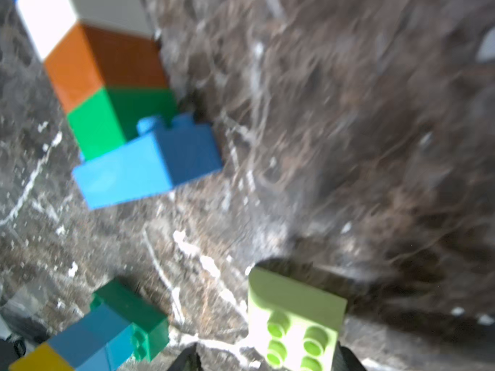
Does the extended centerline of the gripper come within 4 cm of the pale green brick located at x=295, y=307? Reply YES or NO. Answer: YES.
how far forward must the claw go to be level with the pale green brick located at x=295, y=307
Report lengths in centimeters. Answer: ~1.5 cm.
